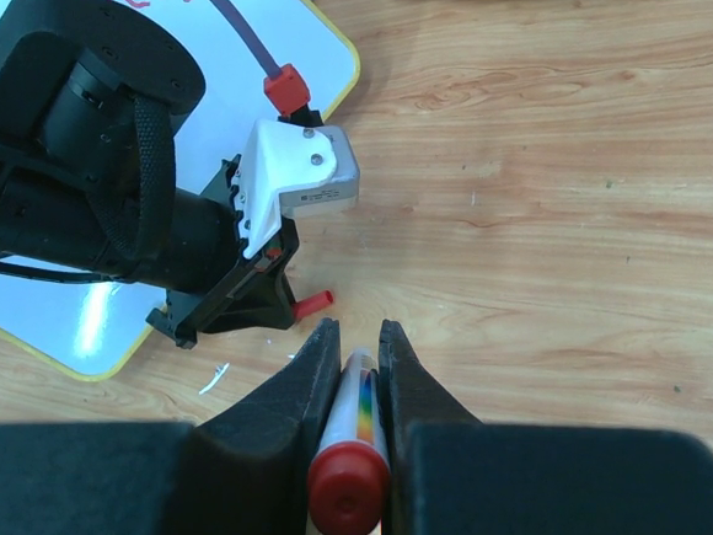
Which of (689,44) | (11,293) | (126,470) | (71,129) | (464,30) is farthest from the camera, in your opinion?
(464,30)

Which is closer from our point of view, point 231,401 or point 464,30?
point 231,401

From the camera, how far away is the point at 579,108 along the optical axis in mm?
370

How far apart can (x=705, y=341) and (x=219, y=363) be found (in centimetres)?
33.8

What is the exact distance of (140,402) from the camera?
0.449 meters

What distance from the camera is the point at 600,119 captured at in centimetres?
36.0

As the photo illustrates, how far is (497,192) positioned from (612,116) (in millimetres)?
95

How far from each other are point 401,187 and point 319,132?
0.503 feet

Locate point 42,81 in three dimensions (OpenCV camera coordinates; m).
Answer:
(-0.114, -0.068, 0.196)

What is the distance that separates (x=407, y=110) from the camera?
1.441 ft

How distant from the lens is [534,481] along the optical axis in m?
0.032

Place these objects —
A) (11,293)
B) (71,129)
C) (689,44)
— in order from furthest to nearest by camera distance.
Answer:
1. (11,293)
2. (689,44)
3. (71,129)

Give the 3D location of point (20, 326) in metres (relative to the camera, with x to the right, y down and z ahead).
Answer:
(-0.252, 0.044, 0.409)

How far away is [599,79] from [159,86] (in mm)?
308

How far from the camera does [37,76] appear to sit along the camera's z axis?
0.638 feet

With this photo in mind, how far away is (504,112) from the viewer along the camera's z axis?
15.59 inches

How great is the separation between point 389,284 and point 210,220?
0.143 m

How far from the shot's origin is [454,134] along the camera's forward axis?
0.410m

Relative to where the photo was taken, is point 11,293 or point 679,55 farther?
point 11,293

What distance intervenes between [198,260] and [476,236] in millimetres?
188

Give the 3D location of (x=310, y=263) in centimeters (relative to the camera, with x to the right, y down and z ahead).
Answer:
(-3.6, -0.3, 42.4)

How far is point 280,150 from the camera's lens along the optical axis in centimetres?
26.2
